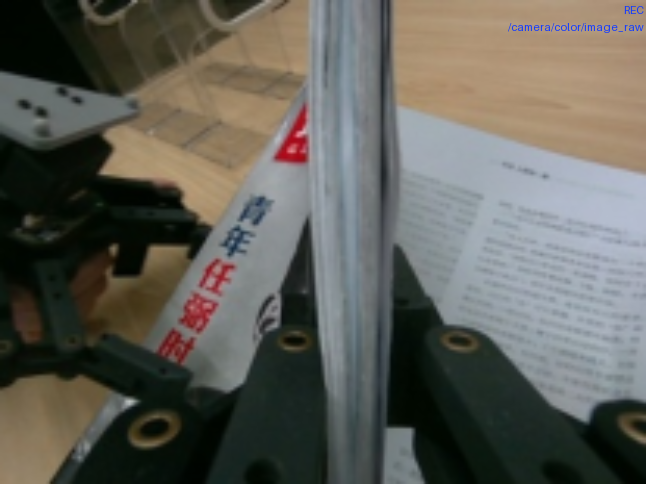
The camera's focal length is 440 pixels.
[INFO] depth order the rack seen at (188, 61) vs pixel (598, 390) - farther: the rack seen at (188, 61)
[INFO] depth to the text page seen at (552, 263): 211mm
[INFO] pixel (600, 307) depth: 189mm
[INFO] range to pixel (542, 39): 367mm
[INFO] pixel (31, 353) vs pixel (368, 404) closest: pixel (368, 404)
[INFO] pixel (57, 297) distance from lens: 175mm
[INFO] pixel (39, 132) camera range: 167mm
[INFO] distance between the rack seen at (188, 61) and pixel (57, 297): 271mm
